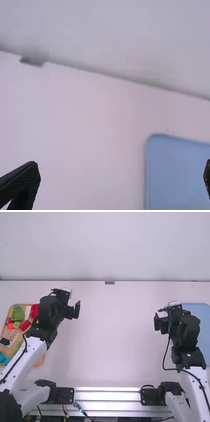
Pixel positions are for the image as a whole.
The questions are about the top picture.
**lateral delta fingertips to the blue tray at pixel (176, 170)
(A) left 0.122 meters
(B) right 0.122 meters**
B

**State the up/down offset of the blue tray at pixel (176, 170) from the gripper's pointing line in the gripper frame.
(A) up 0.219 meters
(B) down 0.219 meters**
B

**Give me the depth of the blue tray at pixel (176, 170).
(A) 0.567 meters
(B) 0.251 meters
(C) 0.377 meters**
C

